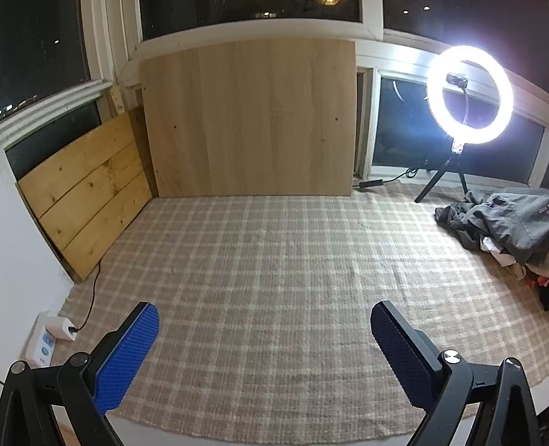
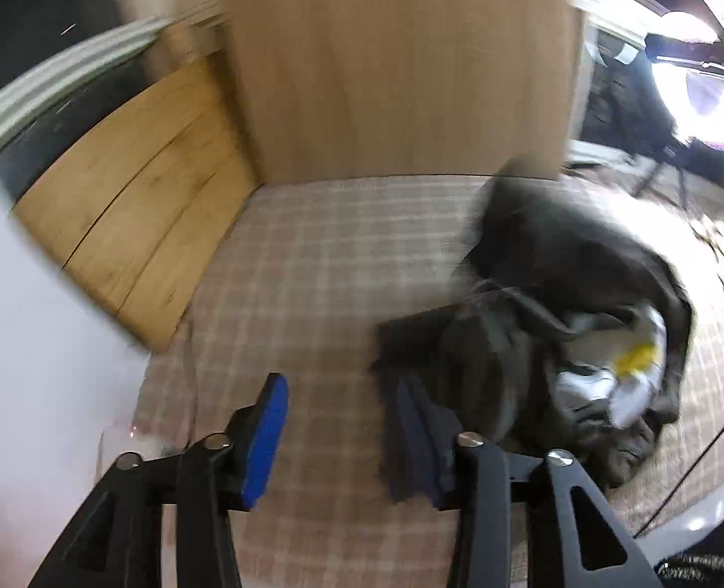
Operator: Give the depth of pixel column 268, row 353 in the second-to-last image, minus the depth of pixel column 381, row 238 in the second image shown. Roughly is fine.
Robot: -6 cm.
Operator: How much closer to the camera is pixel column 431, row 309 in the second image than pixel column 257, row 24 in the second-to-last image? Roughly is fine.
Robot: 13 cm.
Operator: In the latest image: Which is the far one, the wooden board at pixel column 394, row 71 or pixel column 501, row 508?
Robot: The wooden board at pixel column 394, row 71.
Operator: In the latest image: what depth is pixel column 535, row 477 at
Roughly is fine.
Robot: 6 cm.
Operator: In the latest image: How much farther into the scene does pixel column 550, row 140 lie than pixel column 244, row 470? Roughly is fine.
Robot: 35 cm.
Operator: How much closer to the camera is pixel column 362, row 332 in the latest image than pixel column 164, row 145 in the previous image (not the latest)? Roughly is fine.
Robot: 27 cm.
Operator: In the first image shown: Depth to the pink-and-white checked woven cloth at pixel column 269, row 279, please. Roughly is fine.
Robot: 45 cm.
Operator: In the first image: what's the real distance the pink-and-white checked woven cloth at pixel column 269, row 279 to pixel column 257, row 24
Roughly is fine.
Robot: 57 cm.
